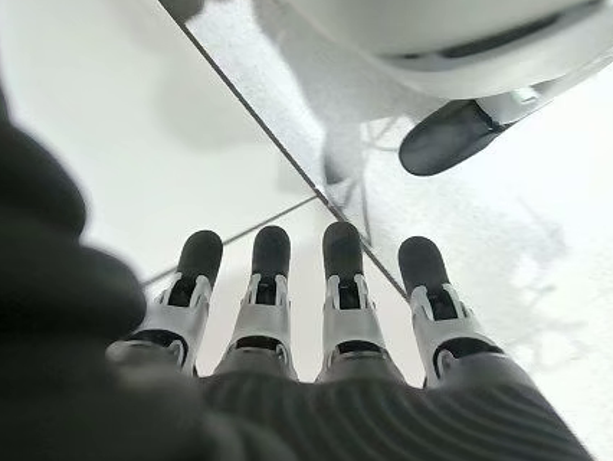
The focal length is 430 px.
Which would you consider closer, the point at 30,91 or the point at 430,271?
the point at 430,271

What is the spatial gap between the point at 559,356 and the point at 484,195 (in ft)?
0.697

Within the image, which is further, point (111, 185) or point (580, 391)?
point (580, 391)

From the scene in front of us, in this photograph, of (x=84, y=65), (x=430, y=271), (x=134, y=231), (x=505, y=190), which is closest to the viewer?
(x=430, y=271)

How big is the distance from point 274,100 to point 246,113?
3.29 inches

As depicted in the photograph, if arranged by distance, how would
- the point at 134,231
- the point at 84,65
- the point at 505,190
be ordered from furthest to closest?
the point at 505,190
the point at 84,65
the point at 134,231

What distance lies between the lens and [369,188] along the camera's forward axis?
55.7cm

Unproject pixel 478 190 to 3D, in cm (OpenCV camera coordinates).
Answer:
(20.3, -4.6, 52.9)

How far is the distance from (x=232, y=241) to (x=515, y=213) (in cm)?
36.8

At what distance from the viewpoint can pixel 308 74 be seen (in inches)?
21.78

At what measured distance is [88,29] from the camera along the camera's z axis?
34.8 cm

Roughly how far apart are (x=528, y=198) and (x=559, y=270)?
9.1 centimetres

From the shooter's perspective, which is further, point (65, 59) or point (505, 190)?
point (505, 190)

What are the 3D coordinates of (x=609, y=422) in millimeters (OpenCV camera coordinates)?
(356, 227, 521)

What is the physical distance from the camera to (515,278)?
532mm

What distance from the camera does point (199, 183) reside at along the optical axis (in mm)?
326

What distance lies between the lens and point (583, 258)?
1.683 feet

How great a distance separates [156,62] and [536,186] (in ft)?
1.418

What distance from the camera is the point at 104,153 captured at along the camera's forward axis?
0.265 meters

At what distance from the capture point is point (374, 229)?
56.2cm

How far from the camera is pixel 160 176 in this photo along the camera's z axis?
29.4 cm

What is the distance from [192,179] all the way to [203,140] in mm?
67

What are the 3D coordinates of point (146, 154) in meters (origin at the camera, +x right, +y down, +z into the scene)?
(-0.113, -0.053, 0.296)
